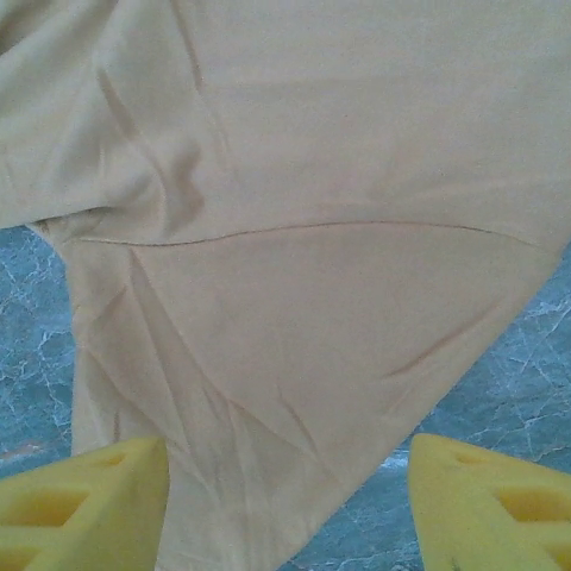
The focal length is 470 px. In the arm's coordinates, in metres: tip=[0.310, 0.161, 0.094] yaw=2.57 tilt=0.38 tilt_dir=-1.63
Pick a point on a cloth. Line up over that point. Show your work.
Cloth: at (305, 297)
Where the gripper would land: (327, 351)
Offset right in the picture ~ -0.008 m
Offset up in the picture ~ 0.020 m
Picture right, in the arm's axes = (cos(yaw), sin(yaw)) = (cos(2.57), sin(2.57)) = (-0.841, 0.541)
Picture up, in the arm's axes = (-sin(yaw), cos(yaw)) = (-0.541, -0.841)
Move = offset right * picture right + offset up * picture up = -0.008 * (-0.841, 0.541) + 0.020 * (-0.541, -0.841) = (-0.004, -0.021) m
New position = tip + move = (0.310, 0.161) + (-0.004, -0.021) = (0.306, 0.140) m
Length of the move = sqrt((-0.004)**2 + (-0.021)**2) = 0.021 m
Already lined up (within 0.02 m)? 0.021 >= 0.02, so no
